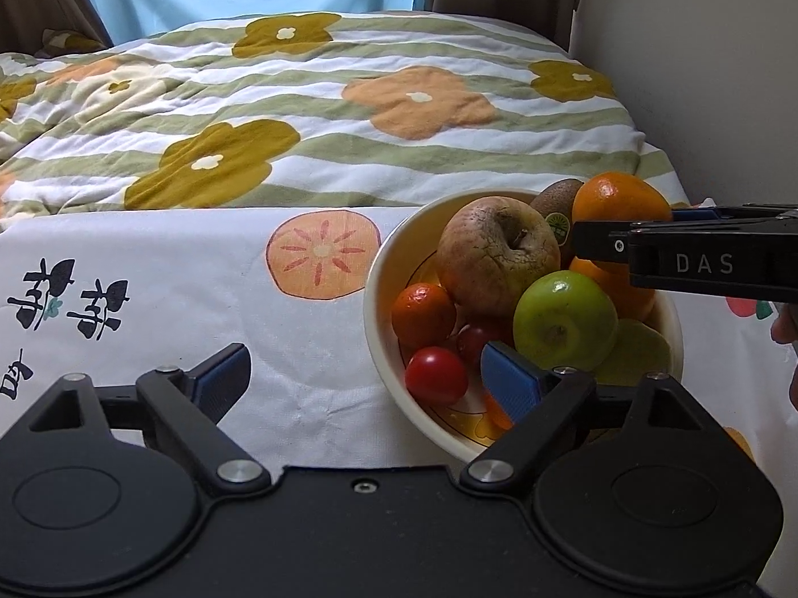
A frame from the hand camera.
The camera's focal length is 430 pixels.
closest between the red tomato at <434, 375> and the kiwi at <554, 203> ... the red tomato
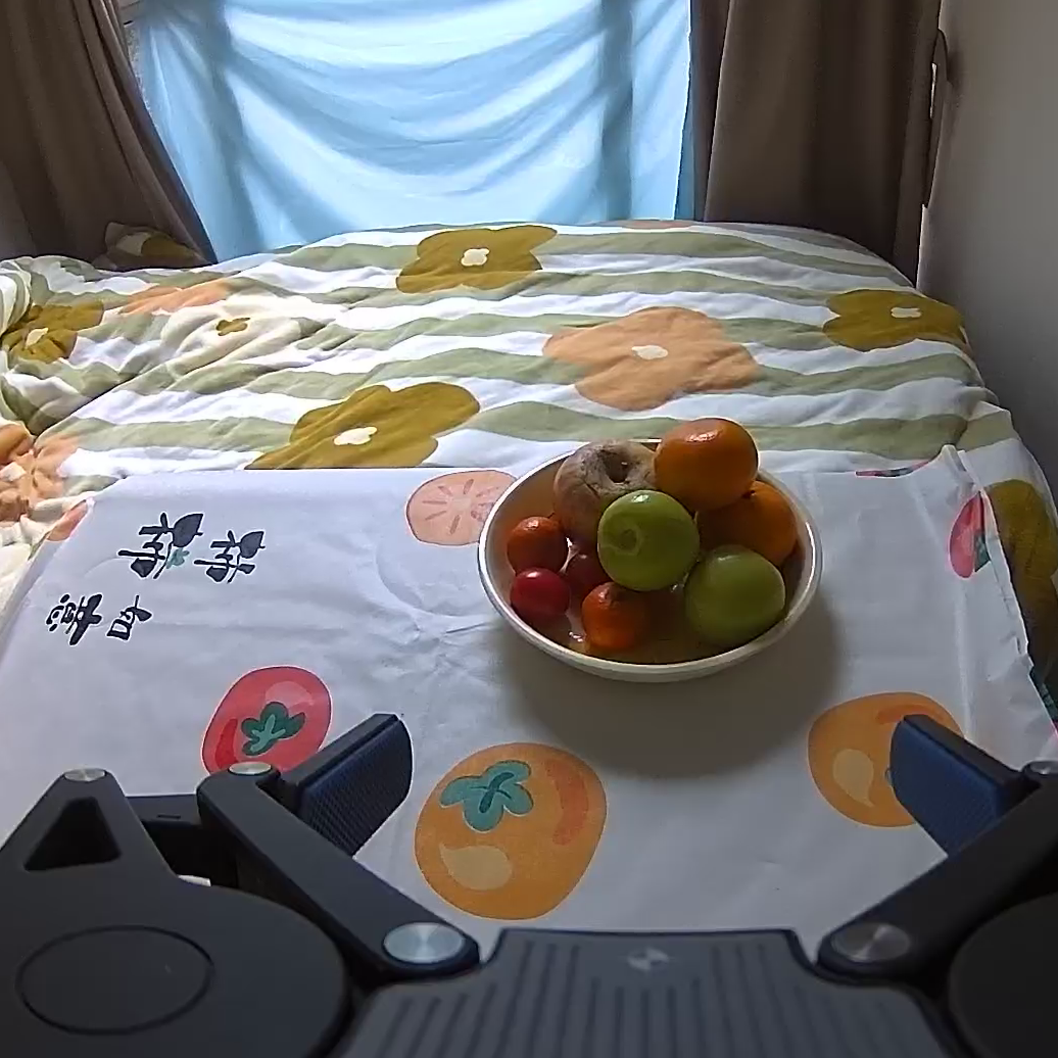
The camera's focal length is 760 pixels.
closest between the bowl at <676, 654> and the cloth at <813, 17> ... the bowl
